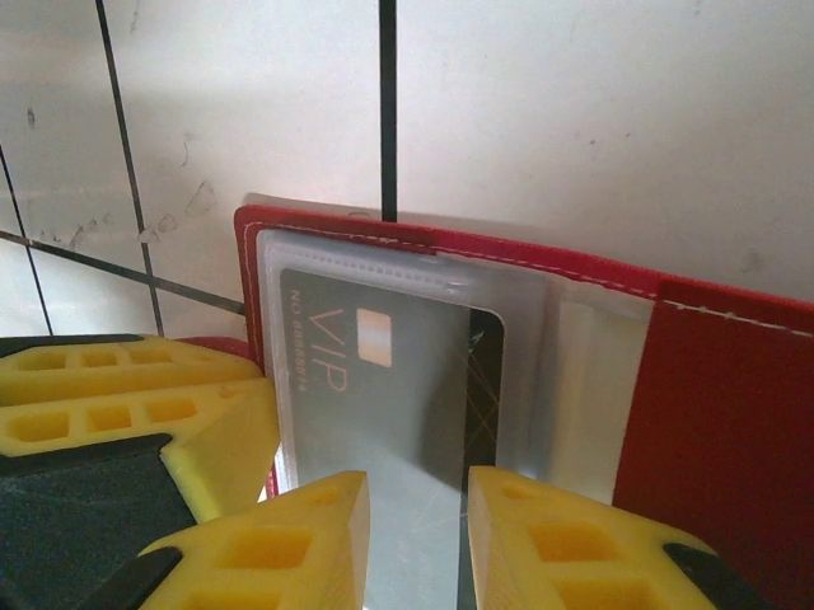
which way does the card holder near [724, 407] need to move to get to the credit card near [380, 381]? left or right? left
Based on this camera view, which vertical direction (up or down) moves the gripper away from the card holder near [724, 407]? down
